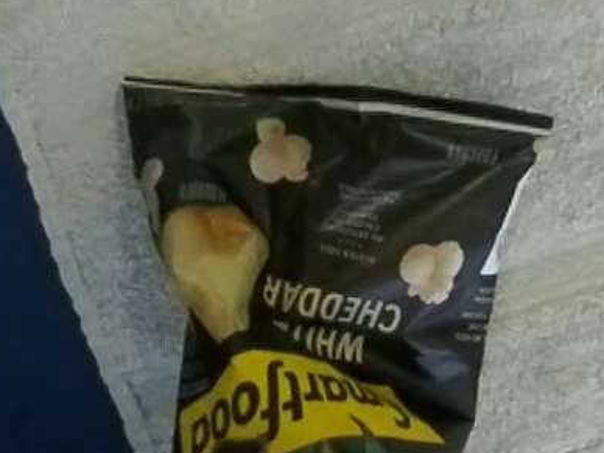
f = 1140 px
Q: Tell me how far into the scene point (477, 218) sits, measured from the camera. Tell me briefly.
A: Around 13 inches.
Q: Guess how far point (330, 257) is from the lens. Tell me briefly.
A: It's about 12 inches away.
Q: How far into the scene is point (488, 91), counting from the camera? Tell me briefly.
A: About 13 inches from the camera.
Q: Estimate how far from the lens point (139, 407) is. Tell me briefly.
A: Point (139, 407) sits about 14 inches away.
